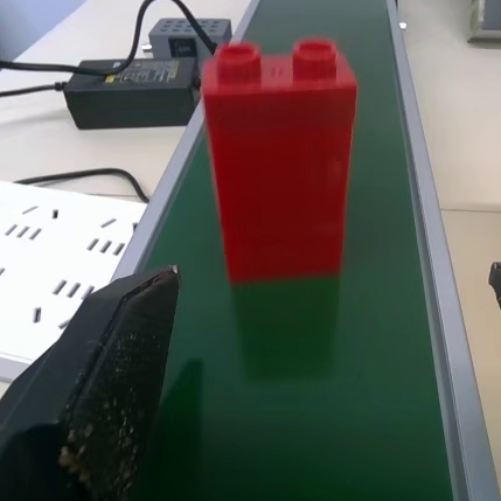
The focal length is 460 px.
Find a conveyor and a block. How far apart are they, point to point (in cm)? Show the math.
Conveyor: pixel (310, 340), depth ~ 11.1 cm
Block: pixel (279, 161), depth ~ 10.0 cm
Gap across the image ~ 4.2 cm
Depth gap = 11.1 - 10.0 = 1.1 cm
Total distance = sqrt(gap across the image**2 + depth gap**2) = sqrt(4.2**2 + 1.1**2) = 4.3 cm
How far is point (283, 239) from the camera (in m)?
0.115
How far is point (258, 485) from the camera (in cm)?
8.6
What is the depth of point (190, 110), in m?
0.322
